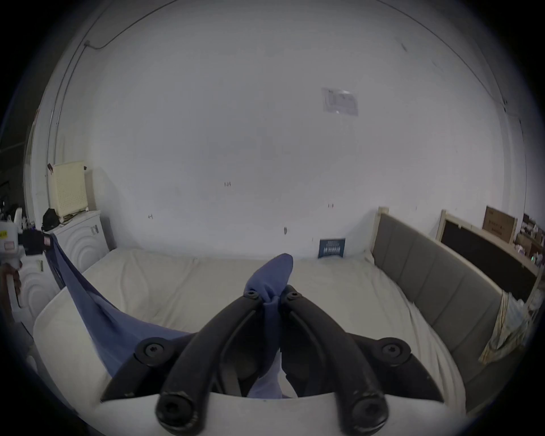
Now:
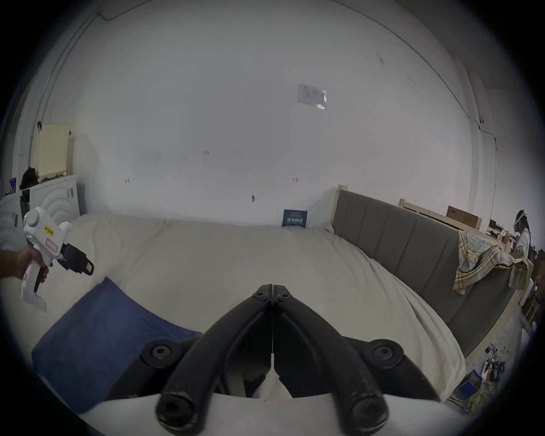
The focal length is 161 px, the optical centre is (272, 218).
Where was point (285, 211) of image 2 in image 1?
[321, 241]
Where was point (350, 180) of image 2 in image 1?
[390, 198]
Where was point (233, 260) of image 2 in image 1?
hidden
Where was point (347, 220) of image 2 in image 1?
[389, 252]
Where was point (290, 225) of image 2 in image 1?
[327, 255]
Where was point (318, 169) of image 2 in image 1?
[355, 190]
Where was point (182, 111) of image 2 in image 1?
[194, 139]
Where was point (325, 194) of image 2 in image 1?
[363, 217]
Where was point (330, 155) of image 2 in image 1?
[367, 172]
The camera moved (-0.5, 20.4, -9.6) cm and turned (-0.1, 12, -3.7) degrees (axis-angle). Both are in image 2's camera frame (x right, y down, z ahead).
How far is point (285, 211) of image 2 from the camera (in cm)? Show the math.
In image 1: (321, 241)
Lens distortion: small
With the camera's turn undone = (321, 241) rotated by (0.1, -12, 3.7) degrees = (284, 242)
Disparity in y = 242 - 211 = 31 px
Pixels from centre = 242 - 218 = 24 px
Depth = (focal length · move down - pixels from centre · move ahead) / disparity = (161 · 20.4 - 24 · (-9.6)) / 31 = (3284.4 - (-230.4)) / 31 = 3514.8 / 31 = 113.4 cm
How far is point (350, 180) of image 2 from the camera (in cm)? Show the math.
In image 1: (390, 198)
Lens distortion: too large to triangulate
Estimated depth ≈ 114.8 cm
